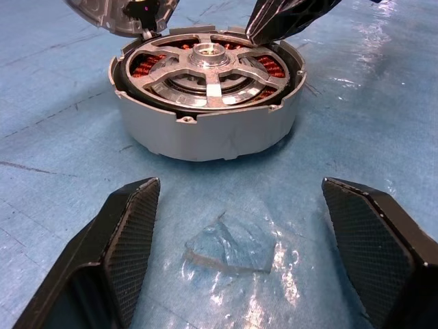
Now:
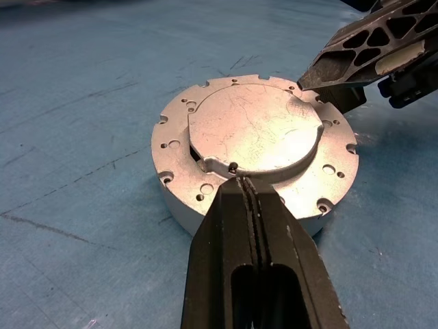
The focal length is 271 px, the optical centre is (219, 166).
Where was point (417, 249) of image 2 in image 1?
[373, 160]
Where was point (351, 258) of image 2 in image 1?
[308, 170]
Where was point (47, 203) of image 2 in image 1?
[8, 143]
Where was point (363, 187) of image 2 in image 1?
[325, 111]
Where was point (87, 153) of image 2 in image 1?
[49, 98]
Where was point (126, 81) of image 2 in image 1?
[91, 33]
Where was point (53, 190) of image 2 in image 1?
[14, 131]
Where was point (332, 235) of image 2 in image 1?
[292, 153]
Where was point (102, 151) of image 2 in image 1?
[64, 96]
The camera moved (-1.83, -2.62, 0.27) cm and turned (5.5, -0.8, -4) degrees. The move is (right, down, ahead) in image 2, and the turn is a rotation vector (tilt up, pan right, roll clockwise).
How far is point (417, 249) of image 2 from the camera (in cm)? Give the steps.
In image 1: (373, 160)
Lens distortion: small
Corrected for the turn = (373, 160) rotated by (-5.5, 0.8, 4) degrees = (378, 197)
Disparity in y = 197 − 249 = -52 px
Pixels from centre = 197 − 166 = 31 px
Depth = (focal length × move down − pixels from centre × move ahead) ÷ disparity = (271 × (-2.62) − 31 × 0.27) ÷ (-52) = (-710.02 − 8.37) ÷ (-52) = -718.39 ÷ (-52) = 13.8 cm
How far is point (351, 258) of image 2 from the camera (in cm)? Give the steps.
In image 1: (308, 170)
Lens distortion: small
Corrected for the turn = (308, 170) rotated by (-5.5, 0.8, 4) degrees = (311, 203)
Disparity in y = 203 − 258 = -55 px
Pixels from centre = 203 − 166 = 37 px
Depth = (focal length × move down − pixels from centre × move ahead) ÷ disparity = (271 × (-2.62) − 37 × 0.27) ÷ (-55) = (-710.02 − 9.99) ÷ (-55) = -720.01 ÷ (-55) = 13.1 cm
